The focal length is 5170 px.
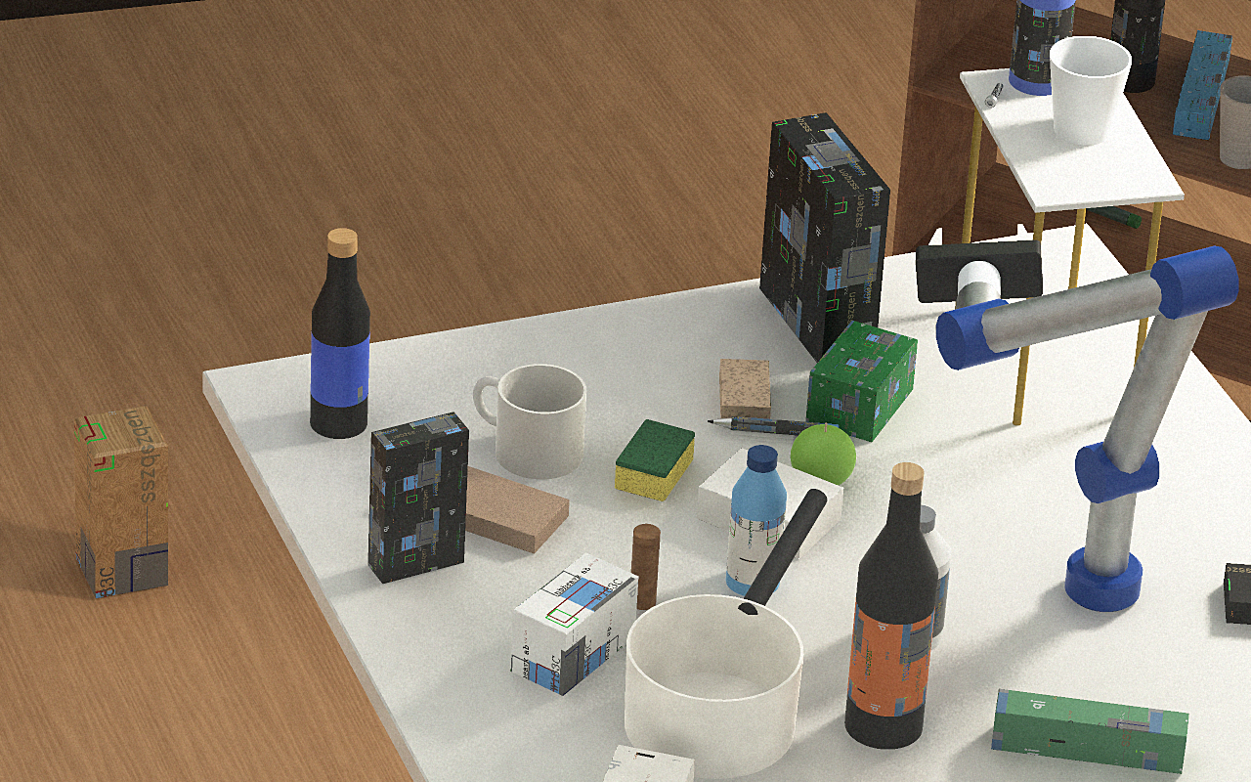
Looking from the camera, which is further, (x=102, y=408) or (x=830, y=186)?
(x=102, y=408)

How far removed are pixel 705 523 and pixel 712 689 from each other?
0.283 m

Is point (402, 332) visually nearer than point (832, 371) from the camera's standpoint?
No

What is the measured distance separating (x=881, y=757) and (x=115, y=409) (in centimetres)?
222.6

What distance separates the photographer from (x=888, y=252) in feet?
24.218

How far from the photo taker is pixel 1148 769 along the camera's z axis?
497.2 centimetres

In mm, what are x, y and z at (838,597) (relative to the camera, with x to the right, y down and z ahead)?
(213, 207, 5179)

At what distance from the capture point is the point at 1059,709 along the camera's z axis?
4.969m

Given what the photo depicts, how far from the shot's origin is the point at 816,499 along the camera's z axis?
5107mm

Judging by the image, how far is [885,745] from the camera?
4.976m

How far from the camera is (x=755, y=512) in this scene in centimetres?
511.5

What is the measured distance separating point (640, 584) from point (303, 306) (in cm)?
213.9

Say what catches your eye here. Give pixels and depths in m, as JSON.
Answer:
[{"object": "bottle", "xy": [340, 345], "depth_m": 5.301}]

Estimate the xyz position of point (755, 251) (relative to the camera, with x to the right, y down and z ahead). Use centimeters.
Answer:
(18.6, -19.9, 736.7)

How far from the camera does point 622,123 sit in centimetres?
764.0

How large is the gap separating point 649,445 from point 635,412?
11.9 centimetres

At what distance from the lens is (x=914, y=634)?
16.096 ft

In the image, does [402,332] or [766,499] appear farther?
[402,332]
